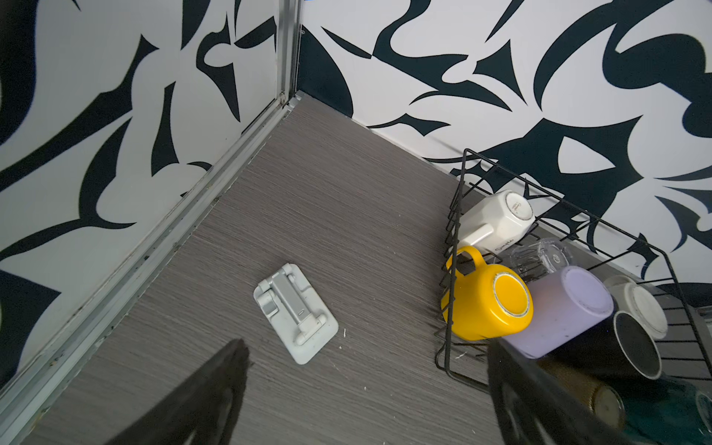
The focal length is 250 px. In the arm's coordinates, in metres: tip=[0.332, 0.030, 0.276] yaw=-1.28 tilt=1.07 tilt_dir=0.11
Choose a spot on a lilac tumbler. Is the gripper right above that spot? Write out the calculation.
Lilac tumbler: pixel (572, 300)
Going straight down, the gripper lands at: (296, 376)
Offset right in the image ~ 0.291 m
Offset up in the image ~ 0.068 m
Image right, in the arm's axes = (cos(yaw), sin(yaw)) = (cos(-1.28), sin(-1.28)) = (0.287, -0.958)
Image up, in the arm's axes = (-sin(yaw), cos(yaw)) = (0.958, 0.287)
Move = offset right * image right + offset up * image up = 0.291 * (0.287, -0.958) + 0.068 * (0.958, 0.287) = (0.149, -0.259) m
Target = tip + move = (0.332, 0.030) + (0.149, -0.259) = (0.481, -0.229) m
Length of the move = sqrt(0.149**2 + (-0.259)**2) = 0.299 m
Lined up (within 0.02 m)? 0.299 >= 0.02, so no
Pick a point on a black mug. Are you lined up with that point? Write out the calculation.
Black mug: pixel (614, 351)
Going straight down, the gripper lands at: (296, 376)
Offset right in the image ~ 0.394 m
Offset up in the image ~ 0.023 m
Image right, in the arm's axes = (cos(yaw), sin(yaw)) = (cos(-1.28), sin(-1.28)) = (0.287, -0.958)
Image up, in the arm's axes = (-sin(yaw), cos(yaw)) = (0.958, 0.287)
Move = offset right * image right + offset up * image up = 0.394 * (0.287, -0.958) + 0.023 * (0.958, 0.287) = (0.135, -0.371) m
Target = tip + move = (0.332, 0.030) + (0.135, -0.371) = (0.467, -0.341) m
Length of the move = sqrt(0.135**2 + (-0.371)**2) = 0.395 m
Lined up (within 0.02 m)? 0.395 >= 0.02, so no
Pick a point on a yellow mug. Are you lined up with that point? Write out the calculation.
Yellow mug: pixel (493, 311)
Going straight down, the gripper lands at: (296, 376)
Offset right in the image ~ 0.211 m
Offset up in the image ~ 0.060 m
Image right, in the arm's axes = (cos(yaw), sin(yaw)) = (cos(-1.28), sin(-1.28)) = (0.287, -0.958)
Image up, in the arm's axes = (-sin(yaw), cos(yaw)) = (0.958, 0.287)
Move = offset right * image right + offset up * image up = 0.211 * (0.287, -0.958) + 0.060 * (0.958, 0.287) = (0.118, -0.185) m
Target = tip + move = (0.332, 0.030) + (0.118, -0.185) = (0.450, -0.155) m
Length of the move = sqrt(0.118**2 + (-0.185)**2) = 0.219 m
Lined up (within 0.02 m)? 0.219 >= 0.02, so no
